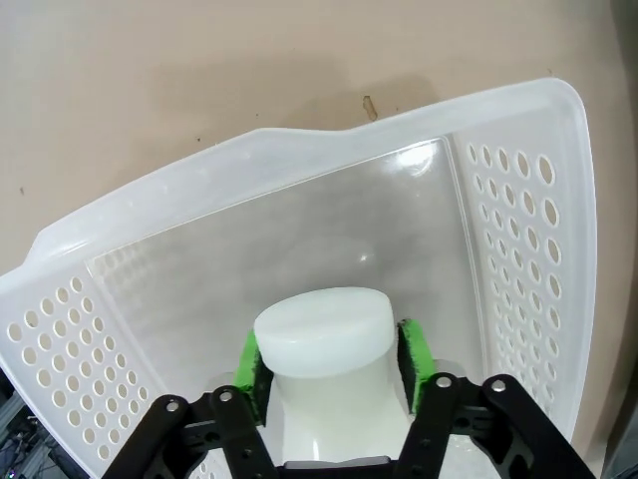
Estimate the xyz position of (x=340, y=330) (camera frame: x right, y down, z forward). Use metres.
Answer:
(0.007, 0.028, 0.117)

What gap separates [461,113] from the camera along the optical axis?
65 mm

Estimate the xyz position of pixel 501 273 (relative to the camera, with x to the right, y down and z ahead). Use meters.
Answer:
(0.075, 0.012, 0.136)

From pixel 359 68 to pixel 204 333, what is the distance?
143mm

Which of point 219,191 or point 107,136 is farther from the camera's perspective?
point 107,136

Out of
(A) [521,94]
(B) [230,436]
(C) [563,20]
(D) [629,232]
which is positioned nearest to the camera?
(A) [521,94]

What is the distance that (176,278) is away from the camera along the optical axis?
16.4cm

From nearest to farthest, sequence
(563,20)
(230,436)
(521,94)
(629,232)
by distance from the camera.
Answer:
1. (521,94)
2. (230,436)
3. (563,20)
4. (629,232)

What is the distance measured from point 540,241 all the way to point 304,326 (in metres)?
0.082

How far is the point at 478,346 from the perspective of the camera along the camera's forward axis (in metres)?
0.174

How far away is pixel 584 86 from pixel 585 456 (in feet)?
0.990

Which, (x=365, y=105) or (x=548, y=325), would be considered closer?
(x=548, y=325)

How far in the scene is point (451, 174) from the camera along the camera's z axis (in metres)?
0.144

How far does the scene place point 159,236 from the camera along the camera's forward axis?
157 mm

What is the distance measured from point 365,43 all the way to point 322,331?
0.111m

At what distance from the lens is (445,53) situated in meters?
0.128

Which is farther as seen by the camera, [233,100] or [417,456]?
[233,100]

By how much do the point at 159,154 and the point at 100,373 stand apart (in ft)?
0.370

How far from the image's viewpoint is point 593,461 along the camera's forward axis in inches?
8.78

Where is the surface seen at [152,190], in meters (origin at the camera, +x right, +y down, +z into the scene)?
(-0.036, -0.012, 0.073)

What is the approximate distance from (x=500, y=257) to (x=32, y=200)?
0.760ft

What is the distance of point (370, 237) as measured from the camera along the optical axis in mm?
155

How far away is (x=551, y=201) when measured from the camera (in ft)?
0.277
